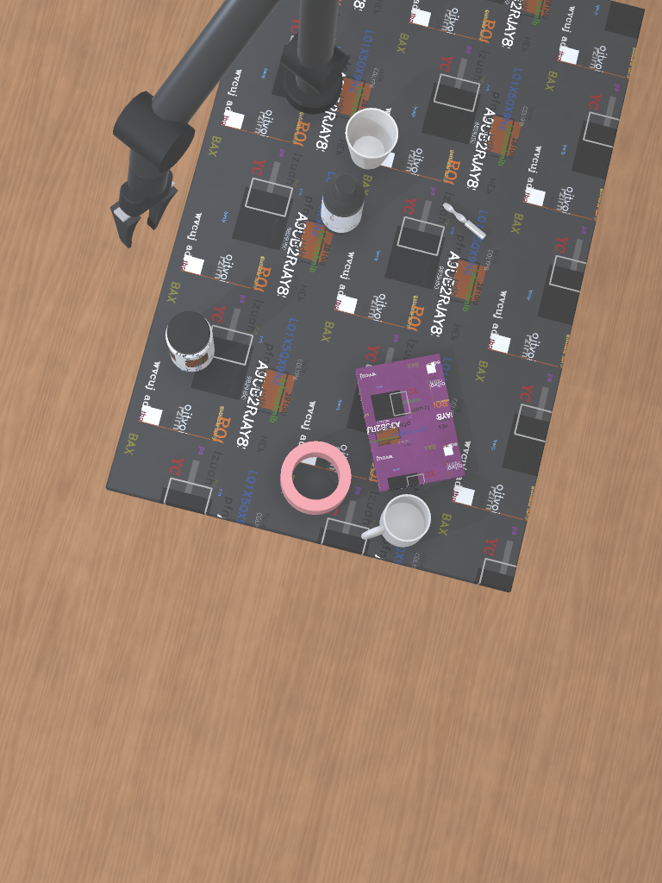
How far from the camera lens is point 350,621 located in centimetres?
325.6

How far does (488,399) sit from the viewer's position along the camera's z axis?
2515mm

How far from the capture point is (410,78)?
2.605 metres

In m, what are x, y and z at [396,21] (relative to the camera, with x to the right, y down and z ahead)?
(0.111, -0.715, 2.622)

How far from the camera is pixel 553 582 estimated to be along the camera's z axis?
328.9 cm

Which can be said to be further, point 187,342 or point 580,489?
point 580,489

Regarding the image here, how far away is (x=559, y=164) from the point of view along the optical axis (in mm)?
2590

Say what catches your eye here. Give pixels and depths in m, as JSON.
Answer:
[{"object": "cup", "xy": [371, 137], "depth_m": 2.580}, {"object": "jar", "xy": [190, 341], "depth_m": 2.381}]

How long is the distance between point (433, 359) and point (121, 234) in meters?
0.556

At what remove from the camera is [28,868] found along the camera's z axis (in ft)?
10.311

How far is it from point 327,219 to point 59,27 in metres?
1.267

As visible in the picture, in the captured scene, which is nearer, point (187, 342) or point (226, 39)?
point (226, 39)

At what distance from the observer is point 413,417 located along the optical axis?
248.5 centimetres

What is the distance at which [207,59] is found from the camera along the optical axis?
2.027m

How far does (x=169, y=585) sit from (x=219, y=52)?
1487mm

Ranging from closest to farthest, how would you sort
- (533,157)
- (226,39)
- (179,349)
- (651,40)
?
(226,39) < (179,349) < (533,157) < (651,40)

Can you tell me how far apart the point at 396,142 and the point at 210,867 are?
61.03 inches

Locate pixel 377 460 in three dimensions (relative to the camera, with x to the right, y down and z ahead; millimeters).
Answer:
(74, 31, 2471)
